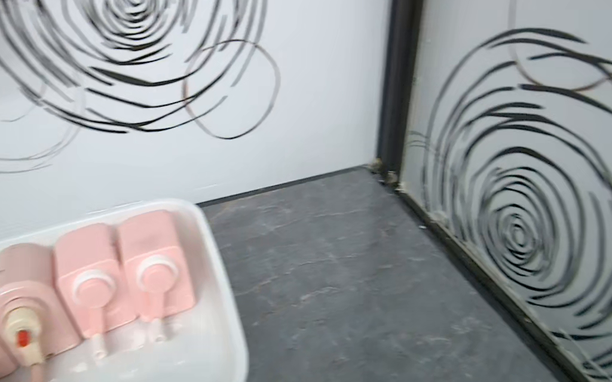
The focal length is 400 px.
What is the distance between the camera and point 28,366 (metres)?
Around 0.293 metres.
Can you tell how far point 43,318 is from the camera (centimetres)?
Around 29.2 centimetres.
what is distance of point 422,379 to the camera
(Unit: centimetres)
Around 32.5 centimetres.
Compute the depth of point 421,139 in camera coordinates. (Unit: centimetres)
Around 56.0 centimetres.
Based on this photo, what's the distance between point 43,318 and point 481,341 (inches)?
Around 14.2 inches.
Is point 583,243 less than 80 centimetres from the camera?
Yep.
